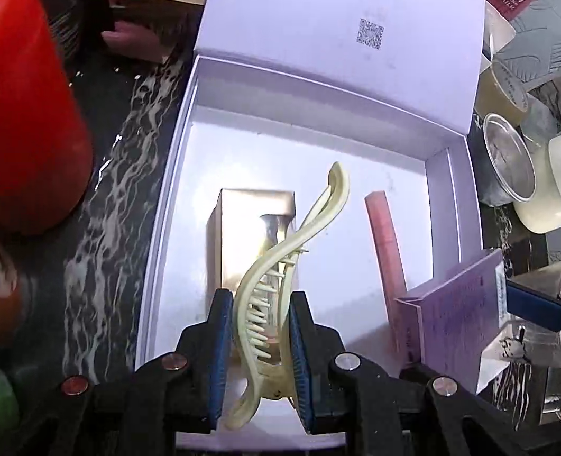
Prompt: The surface at x=88, y=143 — depth? Answer in a sentence.
Response: The range from the camera to the surface at x=88, y=143 is 7.1 inches.

Prompt: The surface at x=33, y=400 — depth? Answer in a sentence.
Response: The range from the camera to the surface at x=33, y=400 is 5.7 inches.

Prompt: The surface at x=505, y=49 — depth? Answer in a sentence.
Response: The range from the camera to the surface at x=505, y=49 is 16.5 inches.

Prompt: The surface at x=487, y=309 — depth? Answer in a sentence.
Response: The range from the camera to the surface at x=487, y=309 is 5.6 inches.

Prompt: The surface at x=72, y=72 — depth? Answer in a sentence.
Response: The range from the camera to the surface at x=72, y=72 is 7.8 inches.

Prompt: The surface at x=205, y=94 — depth? Answer in a sentence.
Response: The range from the camera to the surface at x=205, y=94 is 8.3 inches.

